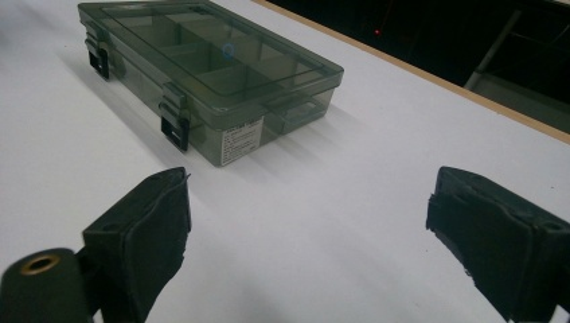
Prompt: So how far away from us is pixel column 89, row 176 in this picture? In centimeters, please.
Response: 17.0 cm, roughly.

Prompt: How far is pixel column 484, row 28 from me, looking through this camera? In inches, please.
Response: It's roughly 59.7 in from the lens.

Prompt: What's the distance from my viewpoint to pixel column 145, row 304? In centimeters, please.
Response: Close to 6.4 cm.

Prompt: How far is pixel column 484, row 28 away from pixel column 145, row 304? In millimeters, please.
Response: About 1954 mm apart.

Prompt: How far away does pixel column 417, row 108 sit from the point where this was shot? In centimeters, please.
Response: Around 32.2 cm.

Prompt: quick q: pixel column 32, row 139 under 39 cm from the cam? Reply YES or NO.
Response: YES

